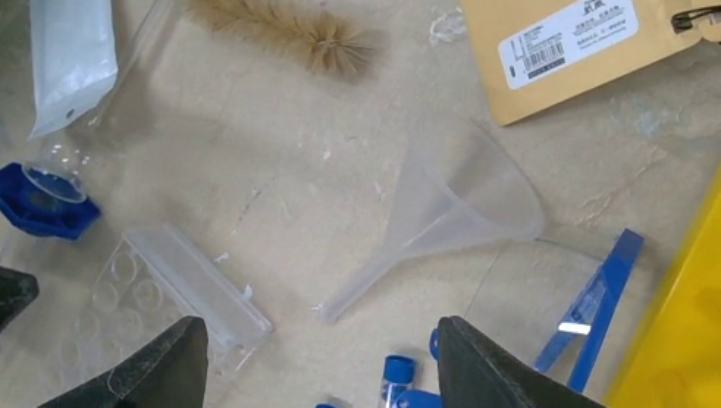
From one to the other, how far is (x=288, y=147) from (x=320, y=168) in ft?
0.06

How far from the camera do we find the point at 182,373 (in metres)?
0.12

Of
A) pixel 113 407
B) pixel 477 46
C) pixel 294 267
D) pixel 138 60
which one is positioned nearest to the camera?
pixel 113 407

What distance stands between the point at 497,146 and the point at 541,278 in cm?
5.5

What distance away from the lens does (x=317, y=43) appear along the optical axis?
0.29m

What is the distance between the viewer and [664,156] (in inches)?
9.45

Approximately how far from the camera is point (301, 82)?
295 millimetres

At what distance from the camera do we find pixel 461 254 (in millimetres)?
266

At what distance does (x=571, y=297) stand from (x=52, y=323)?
10.91 inches

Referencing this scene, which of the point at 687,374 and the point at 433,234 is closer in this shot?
the point at 687,374

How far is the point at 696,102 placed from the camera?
237mm

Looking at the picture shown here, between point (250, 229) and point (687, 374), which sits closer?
point (687, 374)

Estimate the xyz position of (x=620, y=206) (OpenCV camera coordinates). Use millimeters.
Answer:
(97, 1, 245)

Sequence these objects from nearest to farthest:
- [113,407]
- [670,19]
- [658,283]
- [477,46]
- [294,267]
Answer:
[113,407] → [670,19] → [658,283] → [477,46] → [294,267]

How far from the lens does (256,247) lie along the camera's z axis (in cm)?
30.1

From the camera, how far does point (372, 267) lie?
279mm

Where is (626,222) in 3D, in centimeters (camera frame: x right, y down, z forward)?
(9.9, 0.7, 24.4)

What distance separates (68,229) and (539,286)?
0.741 ft

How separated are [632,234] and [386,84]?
11.6 cm

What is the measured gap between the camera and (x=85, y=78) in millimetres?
317

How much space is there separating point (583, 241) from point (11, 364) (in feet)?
1.06

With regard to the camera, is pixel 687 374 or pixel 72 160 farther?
pixel 72 160

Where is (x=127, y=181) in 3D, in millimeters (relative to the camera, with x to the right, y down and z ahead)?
(-123, -12, 330)
